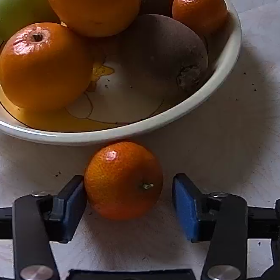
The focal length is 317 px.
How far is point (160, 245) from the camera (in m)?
0.149
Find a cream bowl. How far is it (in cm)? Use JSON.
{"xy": [224, 71], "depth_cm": 17.0}
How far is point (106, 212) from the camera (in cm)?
13.7
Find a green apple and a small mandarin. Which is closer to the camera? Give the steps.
Green apple: pixel (20, 7), depth ≈ 20.8 cm
Small mandarin: pixel (123, 180), depth ≈ 13.1 cm
Compare the depths: 13.1 < 20.8
Closer: small mandarin
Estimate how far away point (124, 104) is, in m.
0.197
